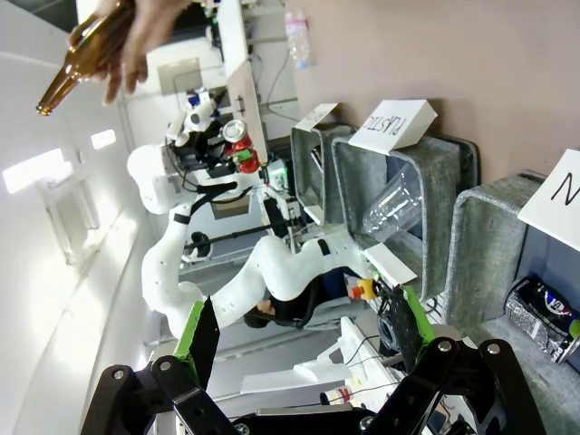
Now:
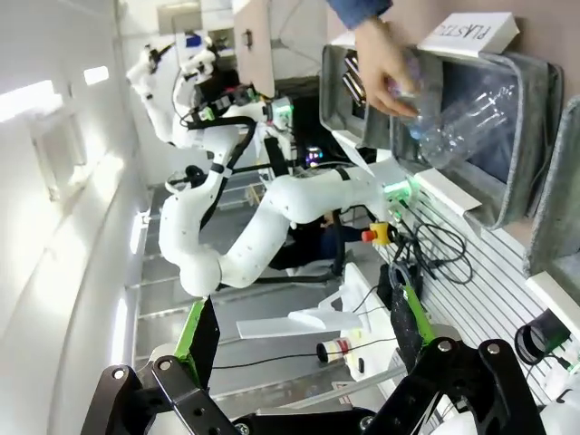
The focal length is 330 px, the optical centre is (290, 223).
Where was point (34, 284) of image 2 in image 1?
[55, 343]
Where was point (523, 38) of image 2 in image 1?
[443, 119]
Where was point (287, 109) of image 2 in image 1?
[282, 171]
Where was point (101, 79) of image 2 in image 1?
[108, 143]
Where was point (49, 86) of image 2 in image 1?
[58, 154]
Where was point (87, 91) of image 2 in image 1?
[95, 155]
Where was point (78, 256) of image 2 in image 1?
[96, 317]
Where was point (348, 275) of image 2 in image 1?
[343, 327]
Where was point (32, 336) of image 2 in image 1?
[54, 392]
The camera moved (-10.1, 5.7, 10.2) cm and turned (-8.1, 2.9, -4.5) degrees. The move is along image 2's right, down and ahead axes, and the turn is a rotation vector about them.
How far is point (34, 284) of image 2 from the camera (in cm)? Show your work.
In image 1: (55, 343)
Lens distortion: too large to triangulate
Depth ~ 178.0 cm
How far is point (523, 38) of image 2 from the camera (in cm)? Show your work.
In image 1: (443, 119)
Lens distortion: too large to triangulate
Depth ~ 31.5 cm
